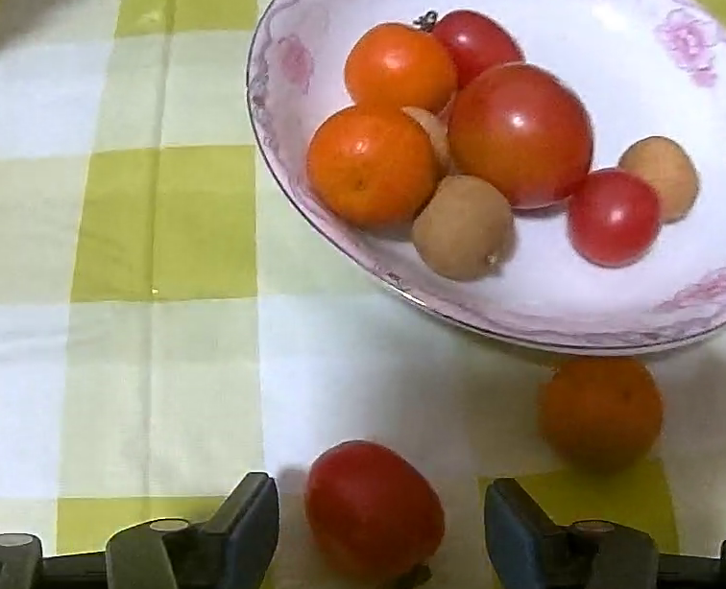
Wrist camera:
Input: Camera distance of pixel (665, 418)?
Output: Somewhere near 198 mm.
Input: Between pixel (303, 444) and pixel (396, 481), which is at greater depth?
Output: Farther: pixel (303, 444)
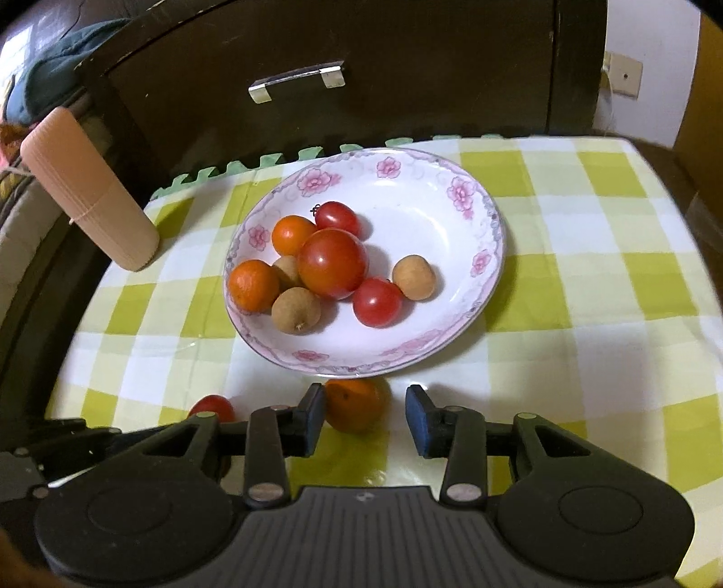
Input: Camera distance of pixel (453, 223)?
Output: Somewhere near 221 mm.
Input: Between pixel (500, 65) and pixel (255, 452), which is at greater depth?
Output: Farther: pixel (500, 65)
